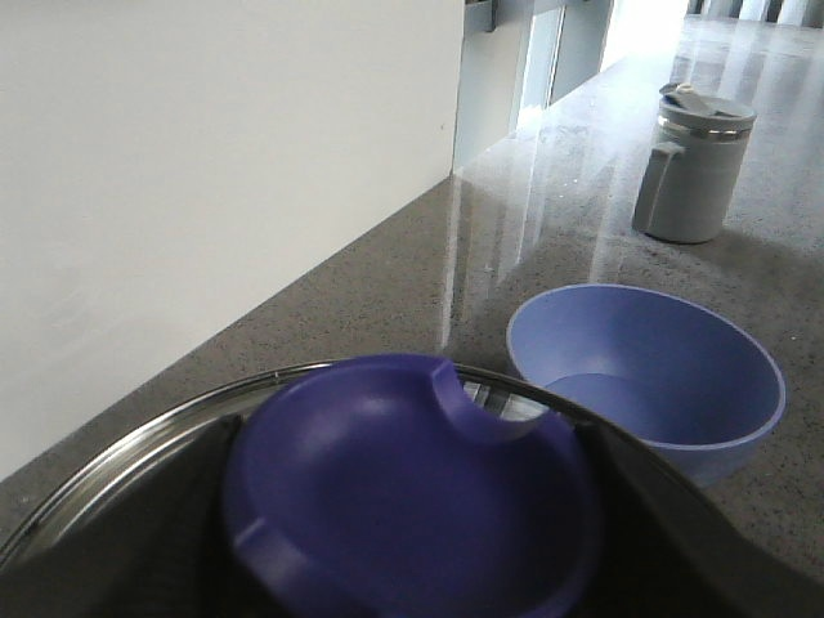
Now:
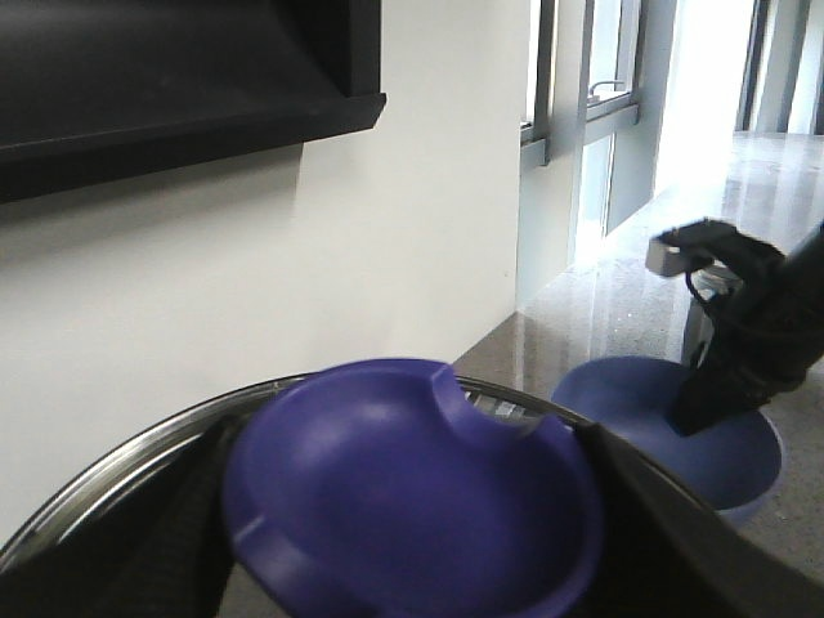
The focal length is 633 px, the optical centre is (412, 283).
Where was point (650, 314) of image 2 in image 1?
[598, 180]
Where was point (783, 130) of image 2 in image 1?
[735, 16]
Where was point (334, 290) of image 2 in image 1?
[222, 104]
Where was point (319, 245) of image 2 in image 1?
[199, 35]
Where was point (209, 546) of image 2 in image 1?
on the gripper
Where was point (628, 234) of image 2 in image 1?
[576, 103]
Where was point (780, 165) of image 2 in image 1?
[730, 46]
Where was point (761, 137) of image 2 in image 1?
[713, 20]
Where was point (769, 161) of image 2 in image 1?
[719, 42]
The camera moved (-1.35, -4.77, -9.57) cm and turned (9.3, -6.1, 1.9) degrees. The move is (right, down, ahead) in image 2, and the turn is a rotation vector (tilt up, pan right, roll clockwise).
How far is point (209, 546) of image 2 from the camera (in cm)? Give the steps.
In image 1: it moves with the camera, so can't triangulate
Depth ~ 8.8 cm
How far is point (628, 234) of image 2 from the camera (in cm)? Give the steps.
In image 1: (576, 103)
Lens distortion: small
With the camera's turn undone = (576, 103) rotated by (-9.3, 6.1, -1.9) degrees = (639, 200)
Parallax in y = 200 - 234 = -34 px
Pixels from centre = 200 - 283 = -83 px
Depth = (focal length * move down - pixels from centre * move ahead) / parallax = (633 * (-4.77) - (-83) * (-9.57)) / (-34) = (-3019.41 - 794.31) / (-34) = -3813.72 / (-34) = 112.2 cm
